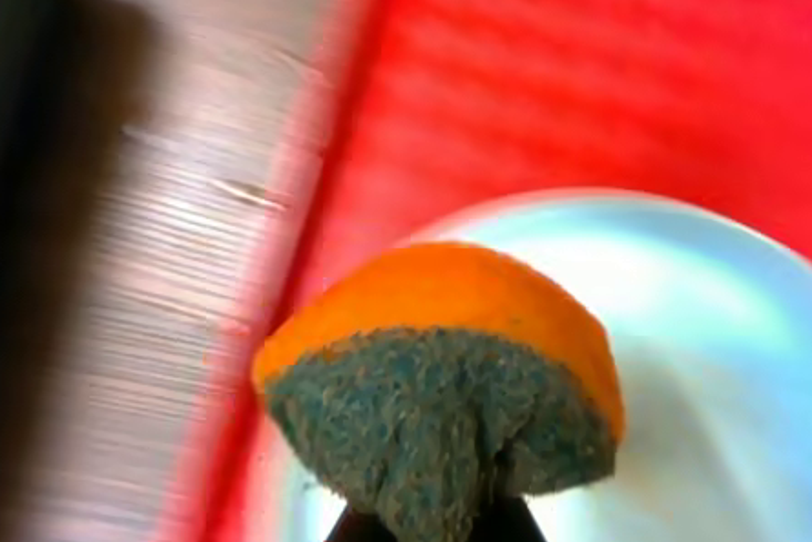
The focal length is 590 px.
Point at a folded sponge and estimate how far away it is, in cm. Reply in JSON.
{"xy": [440, 382], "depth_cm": 7.2}
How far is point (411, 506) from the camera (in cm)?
6.8
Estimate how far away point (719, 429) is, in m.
0.178
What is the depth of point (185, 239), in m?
0.194
